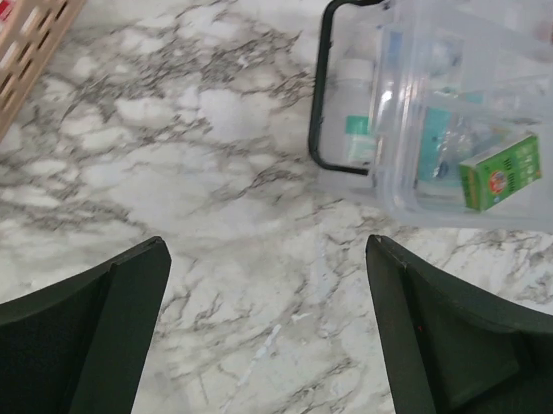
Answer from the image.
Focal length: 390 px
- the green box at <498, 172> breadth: 3.3 centimeters.
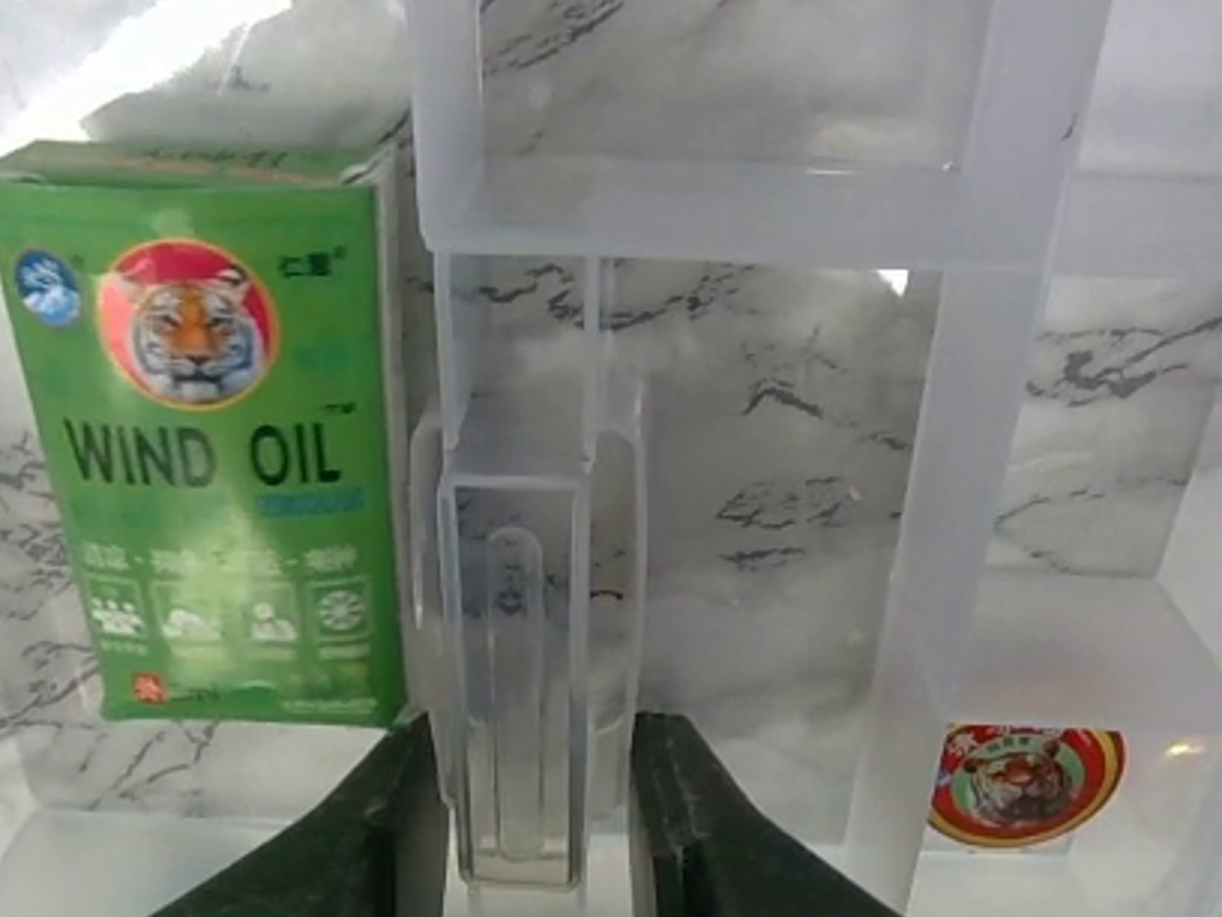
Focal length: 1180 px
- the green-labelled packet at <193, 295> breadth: 3.5 centimeters.
